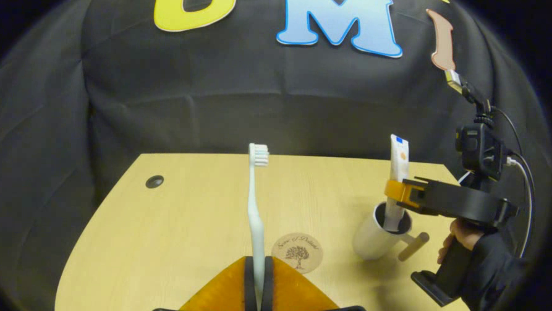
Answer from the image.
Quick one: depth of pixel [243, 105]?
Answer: Pixel [243, 105] sits about 26.0 in away.
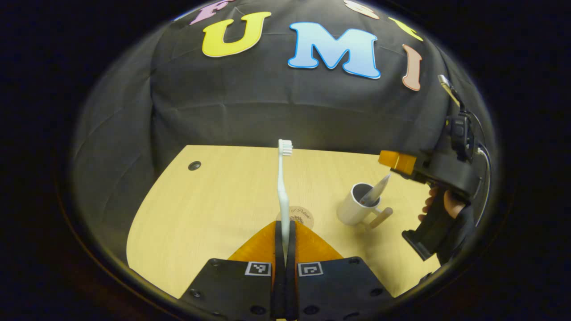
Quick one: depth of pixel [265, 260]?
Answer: Pixel [265, 260] sits about 2.8 in away.
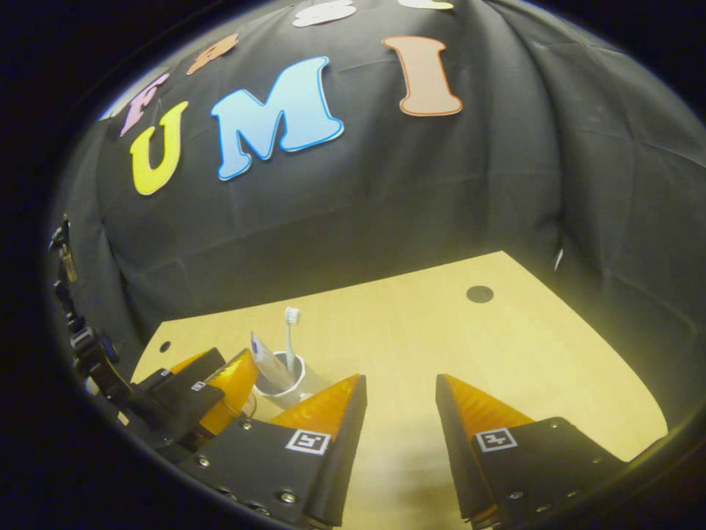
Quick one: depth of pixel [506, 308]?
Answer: Pixel [506, 308] sits about 14.3 in away.
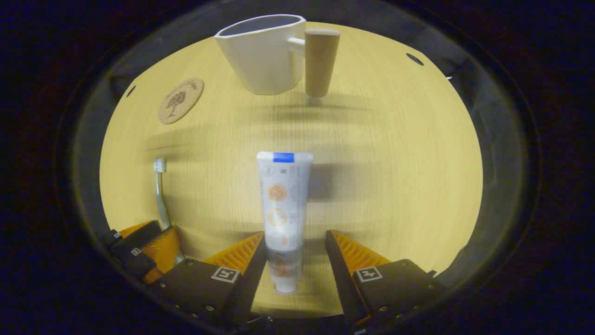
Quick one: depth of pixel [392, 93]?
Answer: Pixel [392, 93] sits about 5.6 in away.
